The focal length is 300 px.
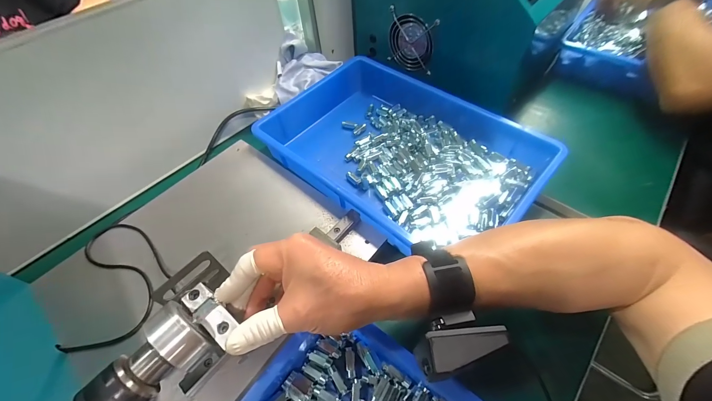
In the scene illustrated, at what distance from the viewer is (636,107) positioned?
1.620 ft

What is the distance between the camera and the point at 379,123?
1.667 ft

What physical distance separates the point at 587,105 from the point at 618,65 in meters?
0.08

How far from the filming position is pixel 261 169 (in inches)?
17.23

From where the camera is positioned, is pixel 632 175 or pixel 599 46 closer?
pixel 632 175

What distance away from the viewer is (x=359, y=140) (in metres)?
0.49

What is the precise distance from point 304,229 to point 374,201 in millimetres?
110

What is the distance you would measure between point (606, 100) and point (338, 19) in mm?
508

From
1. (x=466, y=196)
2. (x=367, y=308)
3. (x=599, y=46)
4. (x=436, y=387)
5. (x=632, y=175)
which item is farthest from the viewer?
(x=599, y=46)

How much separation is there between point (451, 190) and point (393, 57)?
27.4cm

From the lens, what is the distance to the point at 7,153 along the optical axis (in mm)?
345

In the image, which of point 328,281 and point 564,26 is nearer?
point 328,281

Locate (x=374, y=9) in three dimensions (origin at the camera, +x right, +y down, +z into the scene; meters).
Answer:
(0.032, -0.335, 0.528)

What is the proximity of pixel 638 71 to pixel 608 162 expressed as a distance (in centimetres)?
15.1

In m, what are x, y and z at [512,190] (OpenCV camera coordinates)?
(0.207, -0.013, 0.398)

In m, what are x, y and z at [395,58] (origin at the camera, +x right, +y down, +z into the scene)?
(0.069, -0.244, 0.519)

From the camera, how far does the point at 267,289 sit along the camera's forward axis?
276mm

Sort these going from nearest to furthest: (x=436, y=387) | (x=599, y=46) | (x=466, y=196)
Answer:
1. (x=436, y=387)
2. (x=466, y=196)
3. (x=599, y=46)

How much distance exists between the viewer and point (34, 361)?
0.35m

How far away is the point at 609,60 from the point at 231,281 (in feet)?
2.21

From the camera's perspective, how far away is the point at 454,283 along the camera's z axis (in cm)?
23.2

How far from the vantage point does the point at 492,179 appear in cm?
41.6

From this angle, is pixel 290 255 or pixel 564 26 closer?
pixel 290 255
